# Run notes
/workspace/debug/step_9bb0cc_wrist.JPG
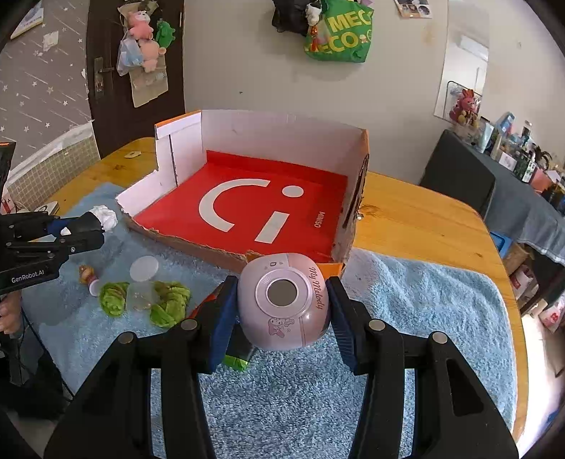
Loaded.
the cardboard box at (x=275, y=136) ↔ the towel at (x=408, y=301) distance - 289 mm
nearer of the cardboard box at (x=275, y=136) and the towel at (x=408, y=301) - the towel
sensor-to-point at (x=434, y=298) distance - 192 mm
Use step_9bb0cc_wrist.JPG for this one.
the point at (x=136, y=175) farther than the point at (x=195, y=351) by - 307 mm
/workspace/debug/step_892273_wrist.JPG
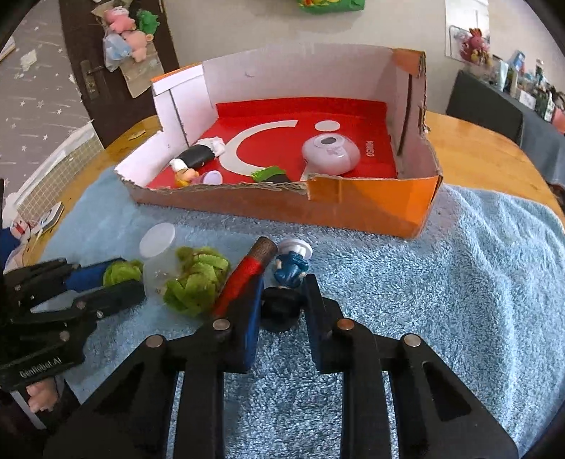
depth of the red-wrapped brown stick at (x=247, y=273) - 122 mm
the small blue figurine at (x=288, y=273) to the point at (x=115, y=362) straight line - 137 mm
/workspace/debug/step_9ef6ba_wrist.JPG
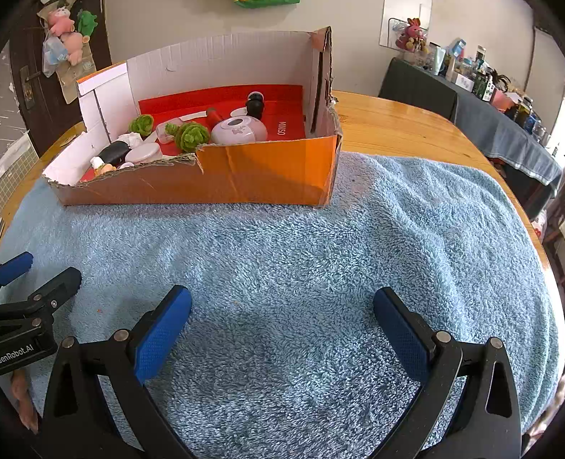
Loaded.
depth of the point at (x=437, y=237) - 128 mm
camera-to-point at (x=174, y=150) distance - 192 mm
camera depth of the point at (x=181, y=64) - 216 mm
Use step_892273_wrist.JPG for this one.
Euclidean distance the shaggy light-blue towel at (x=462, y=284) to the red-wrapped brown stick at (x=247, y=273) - 136 mm
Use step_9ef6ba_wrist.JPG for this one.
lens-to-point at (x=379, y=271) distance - 117 mm
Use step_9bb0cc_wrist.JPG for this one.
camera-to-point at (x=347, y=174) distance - 317 mm
